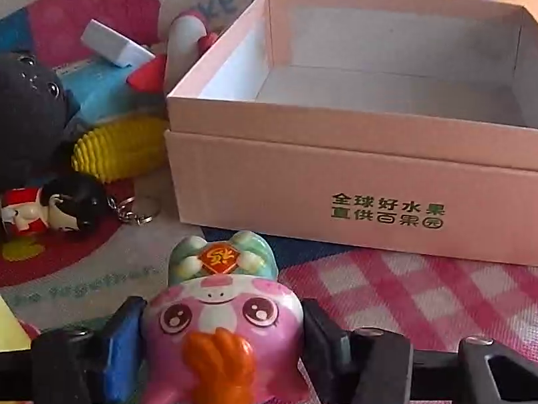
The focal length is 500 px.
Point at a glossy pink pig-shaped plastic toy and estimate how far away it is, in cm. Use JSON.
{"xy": [221, 338], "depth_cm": 10.5}
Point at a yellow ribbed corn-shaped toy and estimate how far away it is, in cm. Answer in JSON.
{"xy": [125, 148], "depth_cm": 26.9}
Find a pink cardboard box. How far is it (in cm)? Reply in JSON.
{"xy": [363, 118], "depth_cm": 18.1}
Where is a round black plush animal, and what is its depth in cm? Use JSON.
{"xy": [10, 108], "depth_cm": 24.3}
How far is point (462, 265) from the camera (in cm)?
20.1
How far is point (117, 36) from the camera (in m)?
0.301
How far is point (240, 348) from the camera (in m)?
0.104
